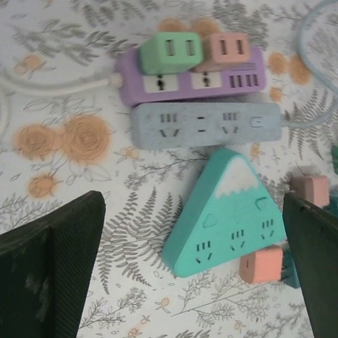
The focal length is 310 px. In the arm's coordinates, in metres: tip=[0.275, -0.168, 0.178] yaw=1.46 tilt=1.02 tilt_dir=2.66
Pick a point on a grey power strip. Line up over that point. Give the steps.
Grey power strip: at (205, 124)
Spot straight below the gripper: (106, 185)
Gap right in the picture ≈ 0.091 m
Gap up in the picture ≈ 0.061 m
Picture right, in the arm's axes = (cos(yaw), sin(yaw)) = (cos(1.46), sin(1.46)) = (0.111, 0.994)
Picture up, in the arm's axes = (-sin(yaw), cos(yaw)) = (-0.994, 0.111)
Move = gap right × picture right + gap up × picture up = 0.091 × (0.111, 0.994) + 0.061 × (-0.994, 0.111) = (-0.051, 0.097) m
Goal = tip + move = (0.275, -0.168) + (-0.051, 0.097) = (0.224, -0.071) m
Distance to move = √((-0.051)² + 0.097²) = 0.110 m
Lined up before the move (within 0.02 m)? 0.110 ≥ 0.02, so no
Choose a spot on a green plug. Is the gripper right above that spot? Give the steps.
Green plug: at (169, 52)
Spot straight below the gripper: (106, 185)
Gap right in the picture ≈ 0.028 m
Gap up in the picture ≈ 0.107 m
Picture right, in the arm's axes = (cos(yaw), sin(yaw)) = (cos(1.46), sin(1.46)) = (0.111, 0.994)
Picture up, in the arm's axes = (-sin(yaw), cos(yaw)) = (-0.994, 0.111)
Move = gap right × picture right + gap up × picture up = 0.028 × (0.111, 0.994) + 0.107 × (-0.994, 0.111) = (-0.103, 0.040) m
Goal = tip + move = (0.275, -0.168) + (-0.103, 0.040) = (0.172, -0.128) m
Distance to move = √((-0.103)² + 0.040²) = 0.110 m
Lined up (within 0.02 m)? 0.110 ≥ 0.02, so no
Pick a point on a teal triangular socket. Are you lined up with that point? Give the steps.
Teal triangular socket: at (228, 210)
Spot straight below the gripper: (106, 185)
Gap right in the picture ≈ 0.114 m
Gap up in the picture ≈ -0.026 m
Picture right, in the arm's axes = (cos(yaw), sin(yaw)) = (cos(1.46), sin(1.46)) = (0.111, 0.994)
Picture up, in the arm's axes = (-sin(yaw), cos(yaw)) = (-0.994, 0.111)
Move = gap right × picture right + gap up × picture up = 0.114 × (0.111, 0.994) + (-0.026) × (-0.994, 0.111) = (0.038, 0.110) m
Goal = tip + move = (0.275, -0.168) + (0.038, 0.110) = (0.313, -0.058) m
Distance to move = √(0.038² + 0.110²) = 0.116 m
Lined up (within 0.02 m)? 0.116 ≥ 0.02, so no
